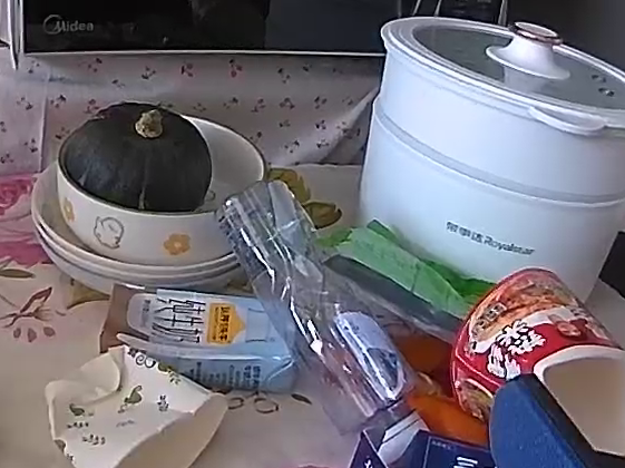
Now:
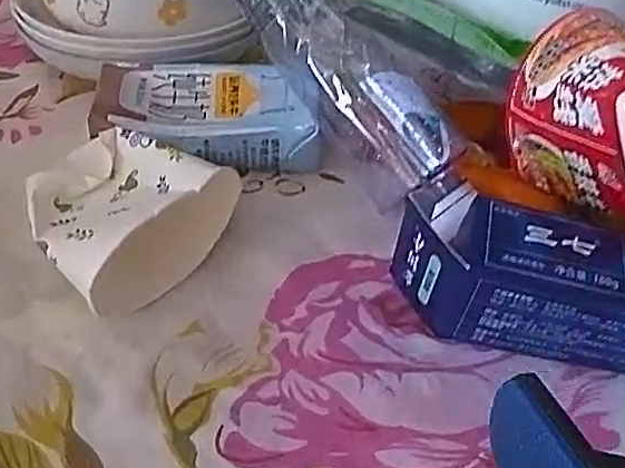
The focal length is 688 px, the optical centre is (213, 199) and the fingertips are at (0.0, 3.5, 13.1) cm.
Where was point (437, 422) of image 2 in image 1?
out of view
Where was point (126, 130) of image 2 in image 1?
[133, 350]
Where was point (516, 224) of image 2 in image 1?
[448, 456]
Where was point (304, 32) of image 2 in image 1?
[289, 280]
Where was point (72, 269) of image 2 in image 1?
out of view
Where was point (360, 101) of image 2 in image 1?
[330, 345]
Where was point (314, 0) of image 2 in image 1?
[298, 252]
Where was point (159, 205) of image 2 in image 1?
[161, 423]
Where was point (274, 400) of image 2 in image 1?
out of view
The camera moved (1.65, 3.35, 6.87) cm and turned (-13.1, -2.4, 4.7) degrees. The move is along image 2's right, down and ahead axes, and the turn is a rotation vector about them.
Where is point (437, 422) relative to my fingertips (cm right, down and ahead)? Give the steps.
Match in image 1: out of view, so can't triangulate
Depth by eye ≈ 24.7 cm
Right of the camera ≈ 8.7 cm
Down from the camera ≈ 8.7 cm
From the fingertips = (right, down, depth) - fingertips = (8.7, 8.7, 24.7) - (0.0, 3.5, 13.1) = (8.7, 5.2, 11.6) cm
Between the fingers? no
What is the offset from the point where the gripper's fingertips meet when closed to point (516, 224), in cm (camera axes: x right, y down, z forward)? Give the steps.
Match in image 1: (448, 456)
Lens distortion: too large to triangulate
Depth by eye ≈ 24.8 cm
Right of the camera ≈ 11.7 cm
Down from the camera ≈ 1.0 cm
From the fingertips = (right, down, depth) - fingertips = (11.7, 1.0, 24.8) - (0.0, 3.5, 13.1) = (11.7, -2.5, 11.7) cm
Between the fingers? no
